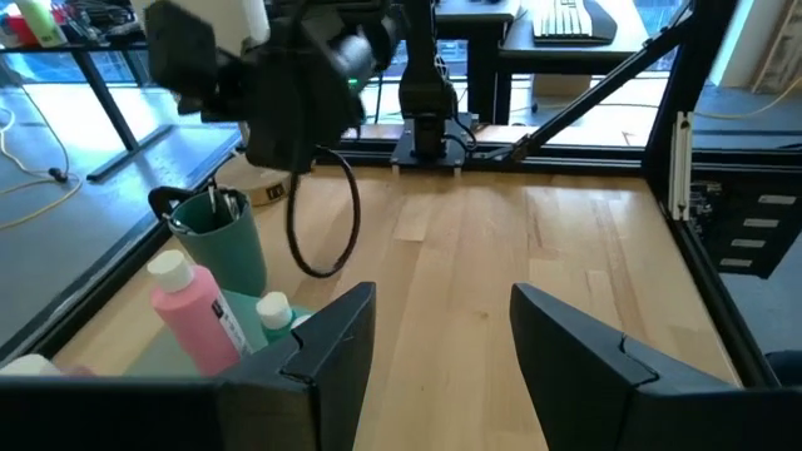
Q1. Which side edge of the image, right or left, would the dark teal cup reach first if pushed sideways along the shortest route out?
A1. left

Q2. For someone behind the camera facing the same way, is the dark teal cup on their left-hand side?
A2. yes

